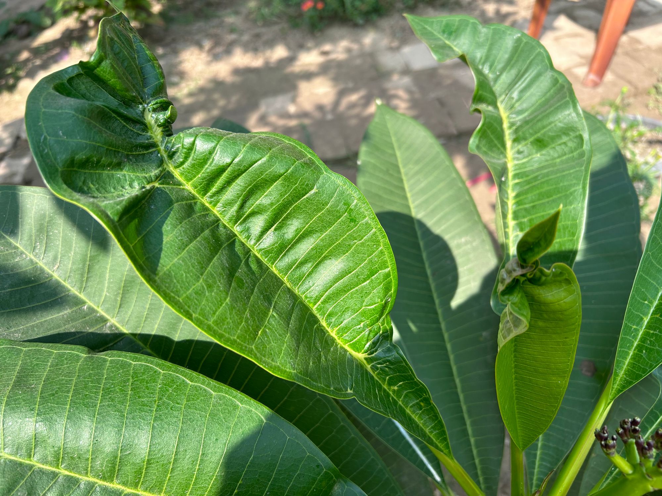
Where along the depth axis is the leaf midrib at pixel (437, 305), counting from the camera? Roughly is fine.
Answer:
356 mm
